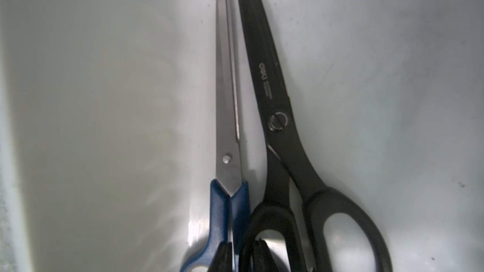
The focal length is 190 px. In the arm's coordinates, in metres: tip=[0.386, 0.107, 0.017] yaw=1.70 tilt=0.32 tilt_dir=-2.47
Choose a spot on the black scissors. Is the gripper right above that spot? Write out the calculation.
Black scissors: pixel (326, 202)
Going straight down, the gripper lands at: (239, 251)
Gap right in the picture ≈ 0.039 m
Gap up in the picture ≈ 0.028 m
Picture right, in the arm's axes = (cos(yaw), sin(yaw)) = (cos(1.70), sin(1.70)) = (-0.129, 0.992)
Picture up, in the arm's axes = (-sin(yaw), cos(yaw)) = (-0.992, -0.129)
Move = gap right · picture right + gap up · picture up = 0.039 · (-0.129, 0.992) + 0.028 · (-0.992, -0.129) = (-0.033, 0.035) m
New position = tip + move = (0.386, 0.107) + (-0.033, 0.035) = (0.353, 0.142) m
Distance to move = √((-0.033)² + 0.035²) = 0.048 m
Lined up (within 0.02 m)? 0.048 ≥ 0.02, so no
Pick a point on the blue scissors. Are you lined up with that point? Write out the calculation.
Blue scissors: pixel (229, 193)
Going straight down, the gripper lands at: (239, 251)
Gap right in the picture ≈ -0.005 m
Gap up in the picture ≈ 0.028 m
Picture right, in the arm's axes = (cos(yaw), sin(yaw)) = (cos(1.70), sin(1.70)) = (-0.129, 0.992)
Picture up, in the arm's axes = (-sin(yaw), cos(yaw)) = (-0.992, -0.129)
Move = gap right · picture right + gap up · picture up = -0.005 · (-0.129, 0.992) + 0.028 · (-0.992, -0.129) = (-0.027, -0.009) m
New position = tip + move = (0.386, 0.107) + (-0.027, -0.009) = (0.359, 0.098) m
Distance to move = √((-0.027)² + (-0.009)²) = 0.028 m
Lined up (within 0.02 m)? 0.028 ≥ 0.02, so no
